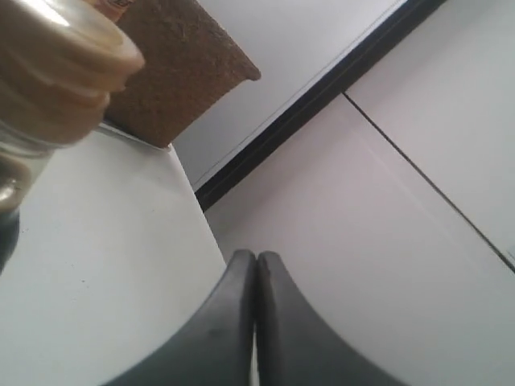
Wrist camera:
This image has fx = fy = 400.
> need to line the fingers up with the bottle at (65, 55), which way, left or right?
left
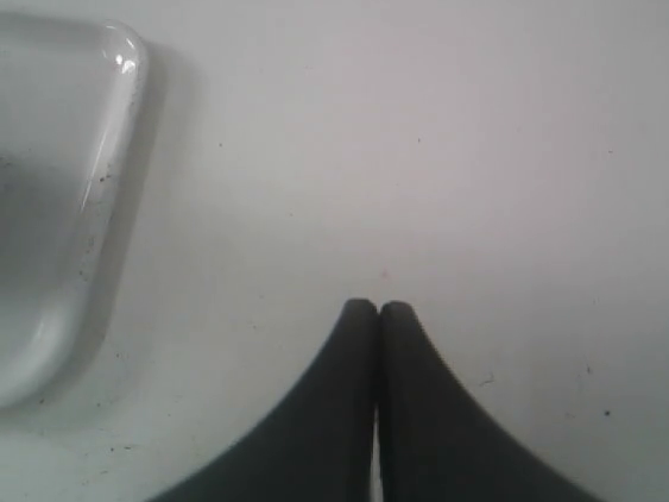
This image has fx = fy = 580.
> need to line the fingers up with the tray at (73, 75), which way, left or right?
left
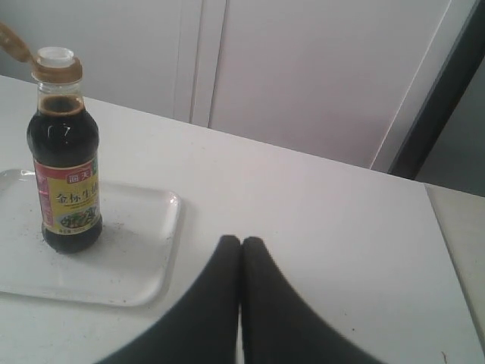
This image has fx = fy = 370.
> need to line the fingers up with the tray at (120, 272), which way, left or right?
left
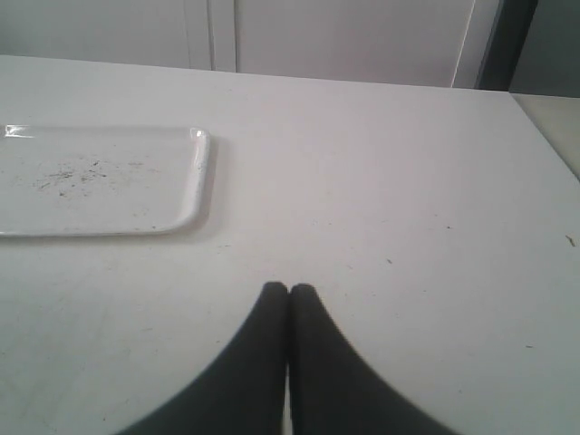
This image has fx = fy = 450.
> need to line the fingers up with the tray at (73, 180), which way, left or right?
left
